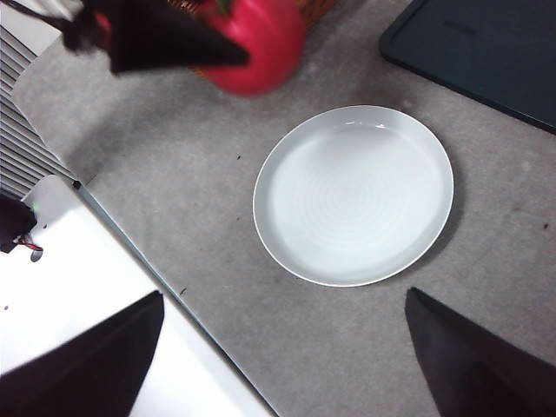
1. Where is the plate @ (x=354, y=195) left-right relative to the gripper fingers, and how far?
Right by 2.6 inches.
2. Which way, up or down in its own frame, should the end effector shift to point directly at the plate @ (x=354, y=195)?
Down.
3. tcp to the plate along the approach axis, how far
~9.8 inches.
